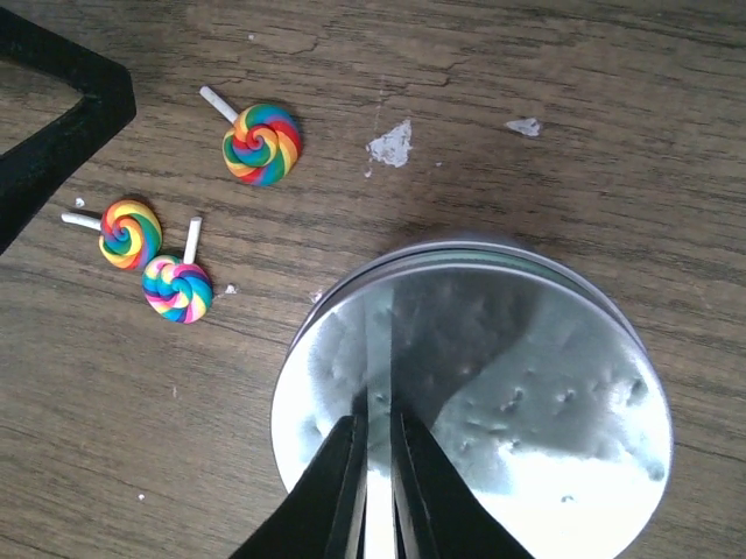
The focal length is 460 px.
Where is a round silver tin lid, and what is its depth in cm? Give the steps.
Position in the image: (527, 373)
Edges: (274, 401), (664, 401)
Apparent size = 664 - 274 = 390 px
Real size ≈ 8.2 cm
Distance from the camera = focal length × real size / apparent size = 460 × 8.2 / 390 = 9.7 cm
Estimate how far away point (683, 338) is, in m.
0.148
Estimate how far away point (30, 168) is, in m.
0.109
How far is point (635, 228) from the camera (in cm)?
14.4
